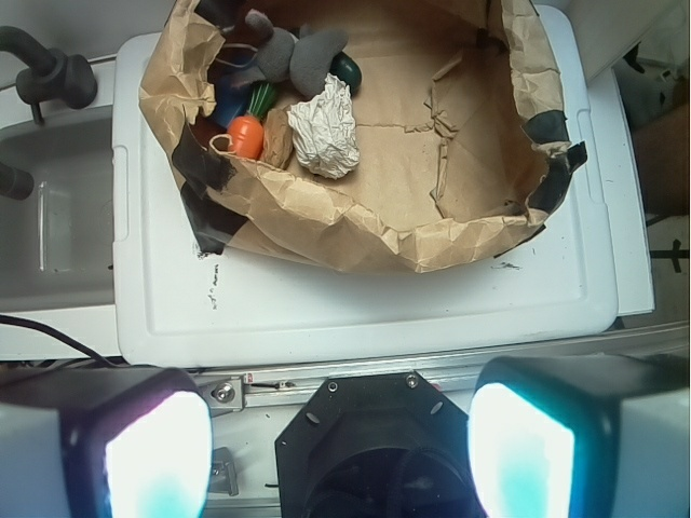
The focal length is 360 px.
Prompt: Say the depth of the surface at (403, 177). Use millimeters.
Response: Approx. 283 mm.

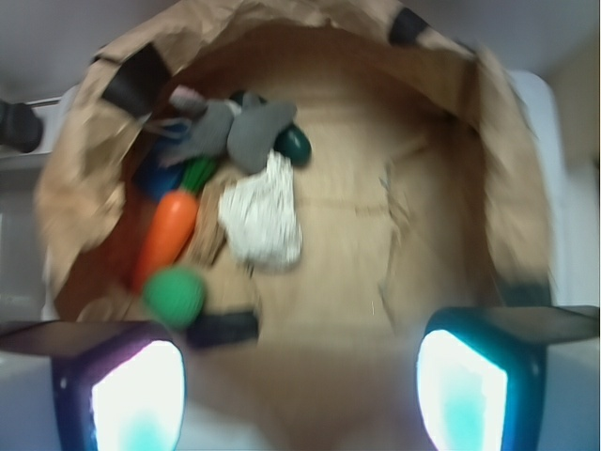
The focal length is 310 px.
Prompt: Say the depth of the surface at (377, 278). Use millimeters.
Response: Approx. 219 mm.

